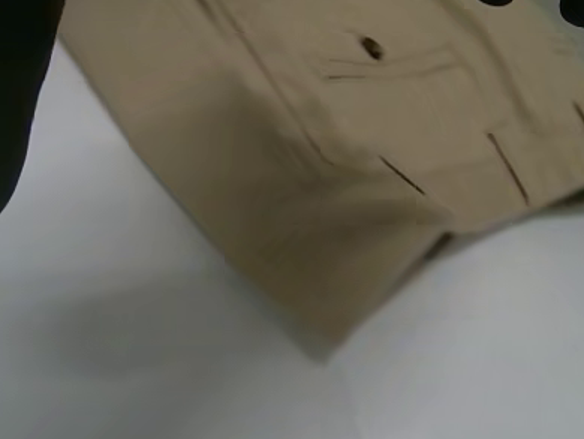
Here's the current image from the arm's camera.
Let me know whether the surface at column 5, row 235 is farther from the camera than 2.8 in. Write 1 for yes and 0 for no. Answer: 1
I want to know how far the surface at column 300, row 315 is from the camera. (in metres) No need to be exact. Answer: 0.22 m
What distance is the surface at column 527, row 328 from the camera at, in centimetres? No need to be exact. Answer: 30 cm
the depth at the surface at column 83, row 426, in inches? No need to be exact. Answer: 6 in
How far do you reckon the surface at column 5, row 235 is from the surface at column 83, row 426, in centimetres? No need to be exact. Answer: 6 cm
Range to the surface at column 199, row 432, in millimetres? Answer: 177 mm
